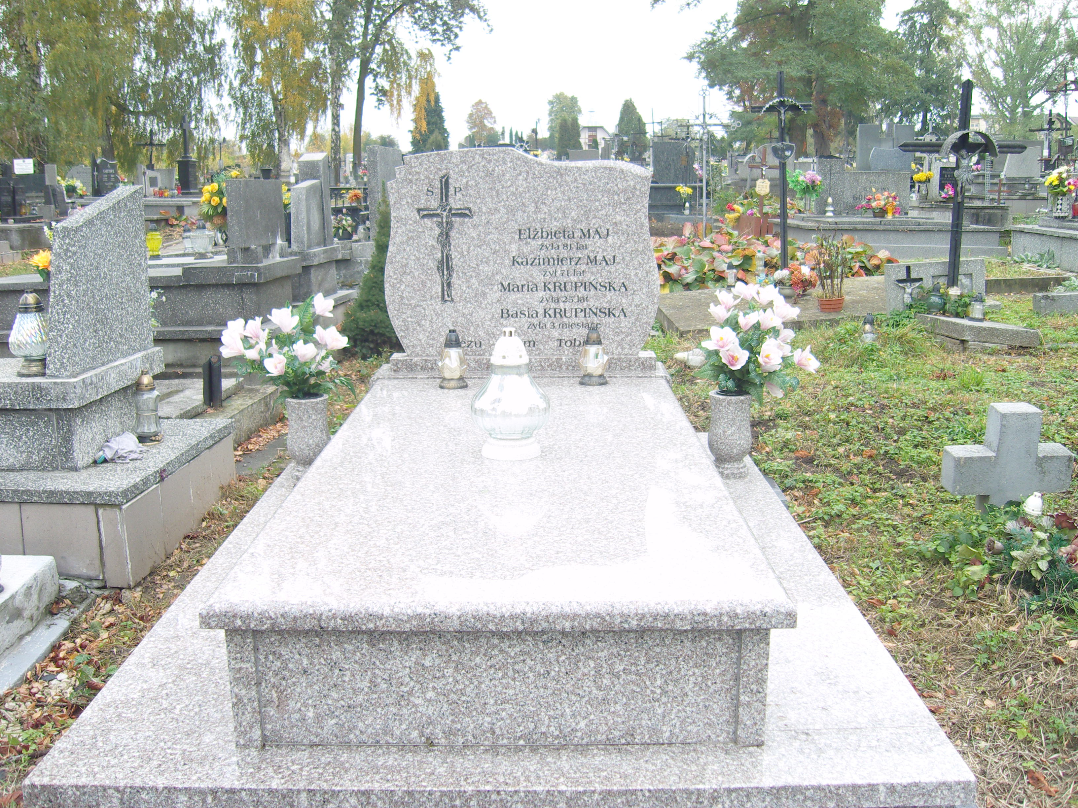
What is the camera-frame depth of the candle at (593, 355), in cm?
378.1
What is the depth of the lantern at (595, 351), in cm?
378.1
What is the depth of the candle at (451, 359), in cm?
380.0
